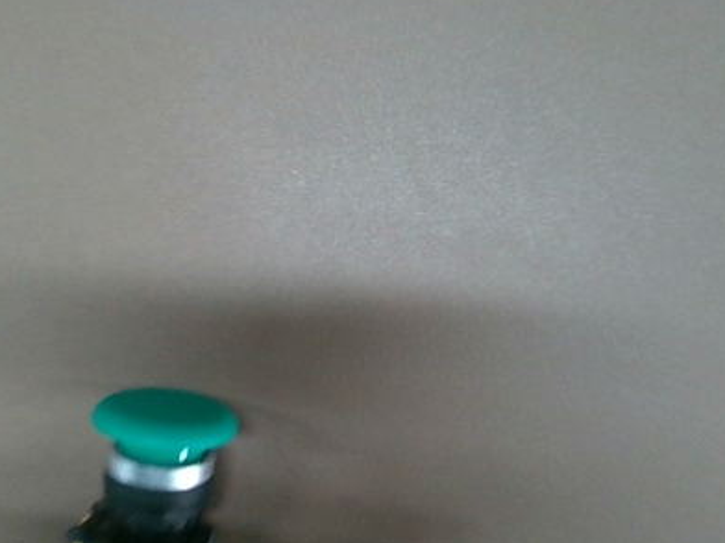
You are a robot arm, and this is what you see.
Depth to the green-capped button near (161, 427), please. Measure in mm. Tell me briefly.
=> From the lens, the green-capped button near (161, 427) is about 188 mm away.
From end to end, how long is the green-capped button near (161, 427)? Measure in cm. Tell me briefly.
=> The object referred to as the green-capped button near (161, 427) is roughly 3.8 cm long.
